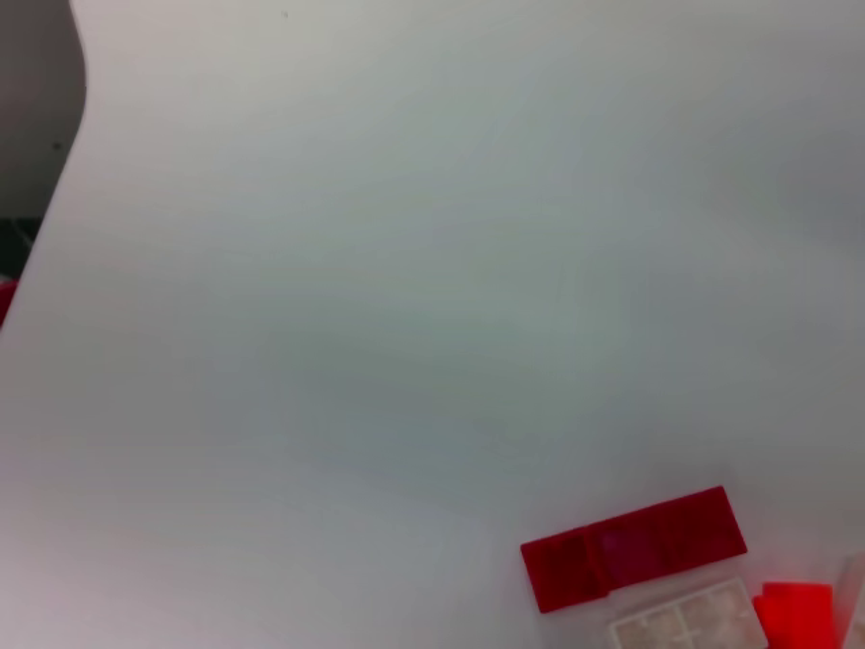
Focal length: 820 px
The true width of the red block at pixel [633, 546] is 1.5 cm.
The physical length of the red block at pixel [633, 546] comes to roughly 5.0 cm.
The depth of the red block at pixel [633, 546] is 18.9 cm.
